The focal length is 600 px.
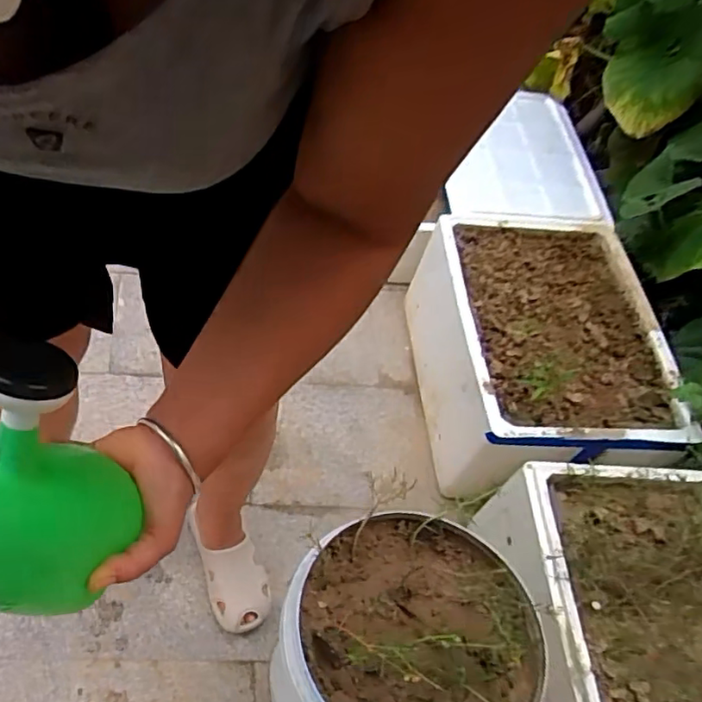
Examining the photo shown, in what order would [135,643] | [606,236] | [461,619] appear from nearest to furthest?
1. [461,619]
2. [135,643]
3. [606,236]

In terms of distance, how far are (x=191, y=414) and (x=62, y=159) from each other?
17.2 cm

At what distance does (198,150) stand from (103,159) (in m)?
0.048

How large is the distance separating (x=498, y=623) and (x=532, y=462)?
40.8 cm

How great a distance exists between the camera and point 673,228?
147.2cm

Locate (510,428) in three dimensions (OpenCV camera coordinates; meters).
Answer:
(0.256, 0.144, 1.066)

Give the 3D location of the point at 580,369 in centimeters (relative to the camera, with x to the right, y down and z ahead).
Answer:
(39.5, 5.4, 118.4)

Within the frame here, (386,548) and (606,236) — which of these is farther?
(606,236)

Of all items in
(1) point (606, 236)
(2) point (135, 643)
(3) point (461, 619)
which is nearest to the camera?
(3) point (461, 619)

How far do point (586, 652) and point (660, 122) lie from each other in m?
1.169

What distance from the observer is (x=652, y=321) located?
4.224 feet

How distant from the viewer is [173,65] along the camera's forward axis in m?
0.274

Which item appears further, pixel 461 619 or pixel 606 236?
pixel 606 236

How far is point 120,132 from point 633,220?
136.2 centimetres

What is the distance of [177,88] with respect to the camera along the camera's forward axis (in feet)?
0.938

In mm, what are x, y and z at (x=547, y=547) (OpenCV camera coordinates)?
(287, 307, 931)

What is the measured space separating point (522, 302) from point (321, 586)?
2.505ft

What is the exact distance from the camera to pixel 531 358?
3.828 feet

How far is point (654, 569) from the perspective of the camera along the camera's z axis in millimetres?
953

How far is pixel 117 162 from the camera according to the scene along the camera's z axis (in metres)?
0.319

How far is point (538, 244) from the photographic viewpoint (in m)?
1.429

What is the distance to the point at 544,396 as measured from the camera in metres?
1.130
